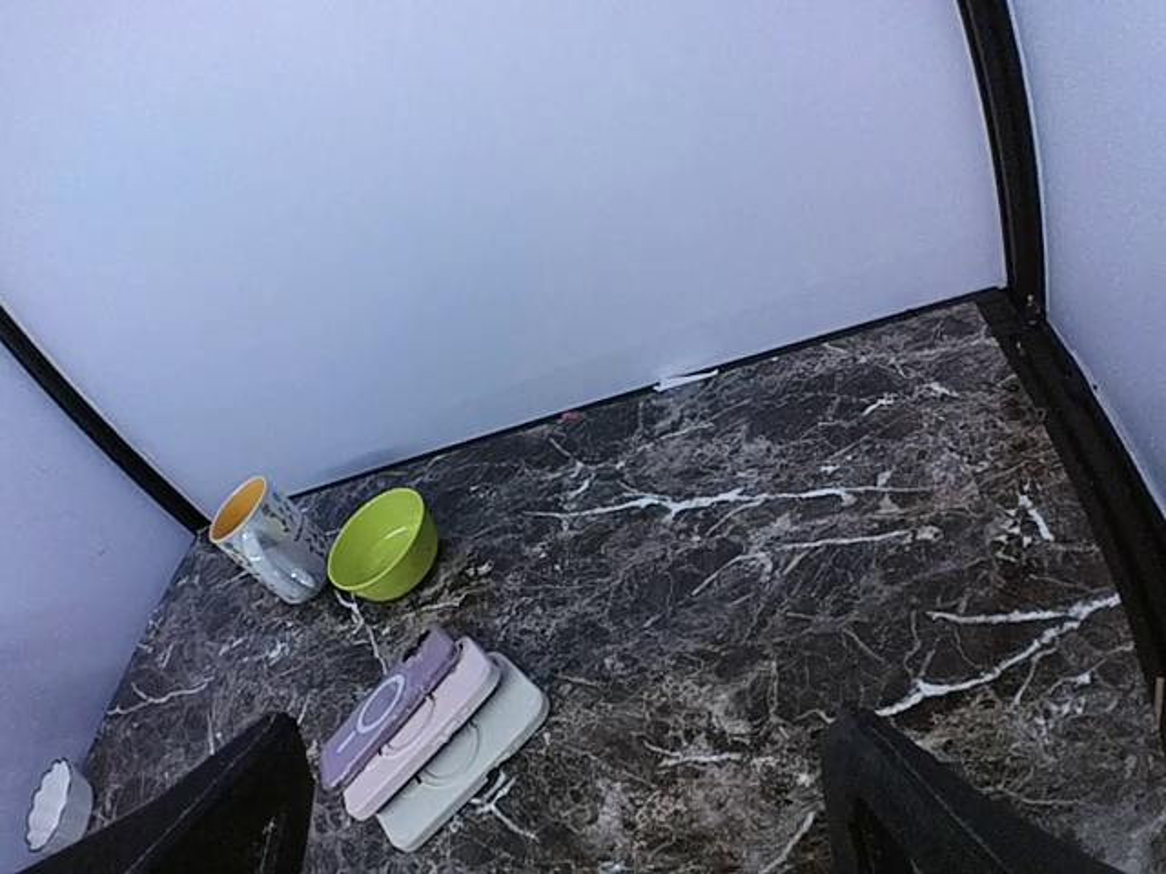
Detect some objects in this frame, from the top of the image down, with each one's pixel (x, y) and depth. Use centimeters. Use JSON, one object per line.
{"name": "white cup", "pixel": [257, 527], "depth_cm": 54.5}
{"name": "green cup", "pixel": [388, 545], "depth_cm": 57.8}

